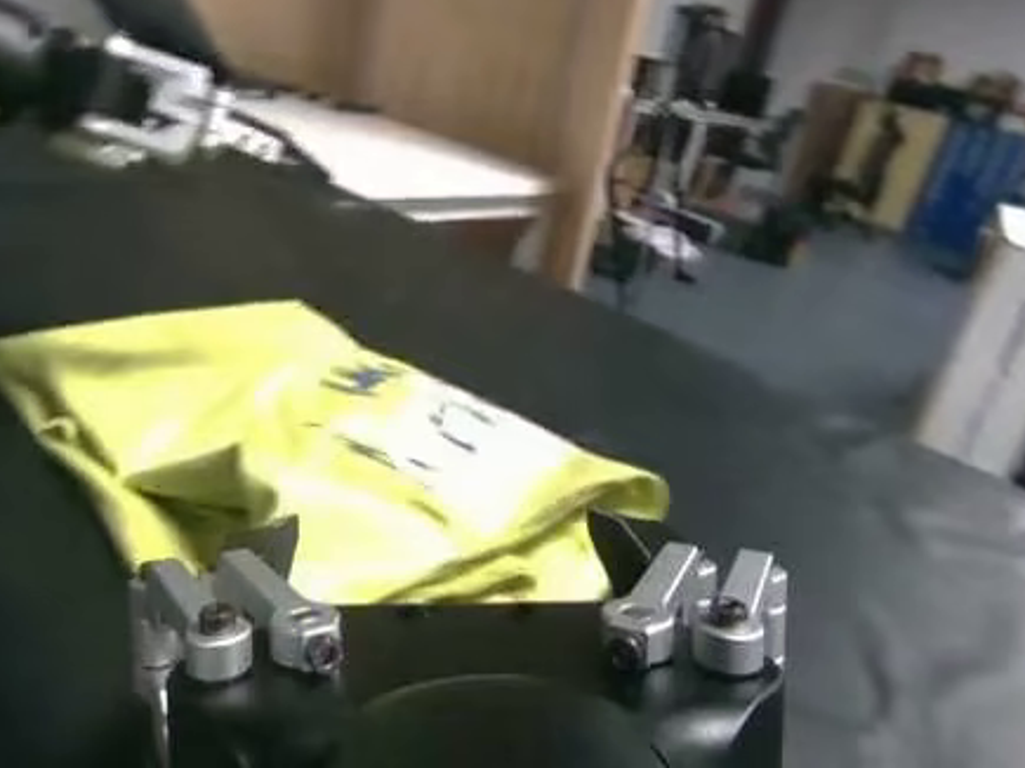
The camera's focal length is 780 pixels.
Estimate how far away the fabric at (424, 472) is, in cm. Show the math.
Actual size ≈ 31.0 cm
Edges: (7, 395), (660, 516)
Apparent size = sqrt((660 - 7)^2 + (516 - 395)^2) = 664 px
Depth = focal length * actual size / apparent size = 780 * 31.0 / 664 = 36.4 cm
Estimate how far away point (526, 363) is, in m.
0.56
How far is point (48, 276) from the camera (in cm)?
54.5
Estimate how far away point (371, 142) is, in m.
1.39
